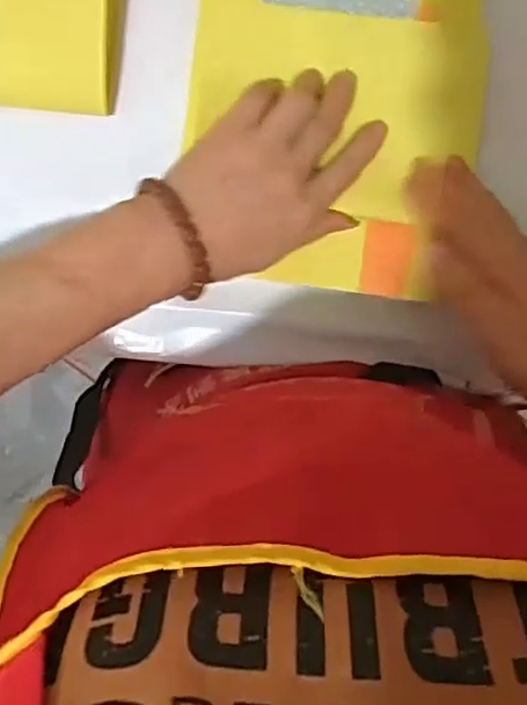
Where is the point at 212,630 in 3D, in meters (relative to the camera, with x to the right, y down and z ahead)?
(-0.013, 0.069, 0.184)

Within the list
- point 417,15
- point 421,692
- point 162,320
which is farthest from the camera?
point 162,320

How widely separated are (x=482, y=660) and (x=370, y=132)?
28.3 cm

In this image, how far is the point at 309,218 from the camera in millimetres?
358

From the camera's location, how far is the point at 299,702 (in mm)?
171

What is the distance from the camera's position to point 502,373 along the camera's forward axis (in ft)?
1.162

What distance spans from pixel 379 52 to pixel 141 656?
0.336m

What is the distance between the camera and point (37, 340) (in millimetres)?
314

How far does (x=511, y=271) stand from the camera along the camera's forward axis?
1.152 feet

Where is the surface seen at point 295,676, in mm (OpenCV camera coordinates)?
(8, 77, 176)

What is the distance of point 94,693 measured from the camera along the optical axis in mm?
175

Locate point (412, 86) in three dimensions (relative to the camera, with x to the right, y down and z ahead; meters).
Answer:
(0.086, -0.154, 0.392)

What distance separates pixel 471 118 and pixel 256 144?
0.135 metres

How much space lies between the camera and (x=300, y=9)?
380 millimetres

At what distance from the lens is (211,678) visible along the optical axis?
0.174m

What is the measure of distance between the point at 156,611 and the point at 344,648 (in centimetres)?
4.9

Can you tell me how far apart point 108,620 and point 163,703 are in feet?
0.094

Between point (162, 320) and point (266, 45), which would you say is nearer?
point (266, 45)

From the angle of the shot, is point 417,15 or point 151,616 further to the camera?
point 417,15

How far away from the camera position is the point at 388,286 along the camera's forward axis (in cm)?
40.3

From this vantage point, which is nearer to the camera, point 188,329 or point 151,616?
point 151,616

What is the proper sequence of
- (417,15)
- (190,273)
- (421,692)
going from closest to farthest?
1. (421,692)
2. (190,273)
3. (417,15)

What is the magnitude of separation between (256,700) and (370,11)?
13.87 inches
